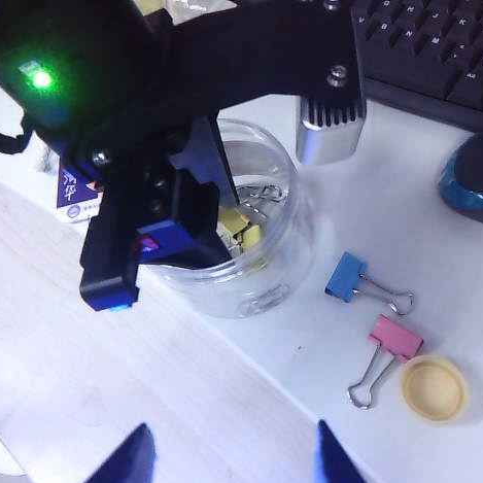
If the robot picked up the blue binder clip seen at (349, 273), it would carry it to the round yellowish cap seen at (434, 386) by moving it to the right in the frame.
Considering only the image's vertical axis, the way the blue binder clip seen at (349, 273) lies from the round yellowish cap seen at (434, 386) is up.
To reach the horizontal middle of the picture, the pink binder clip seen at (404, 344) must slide left.
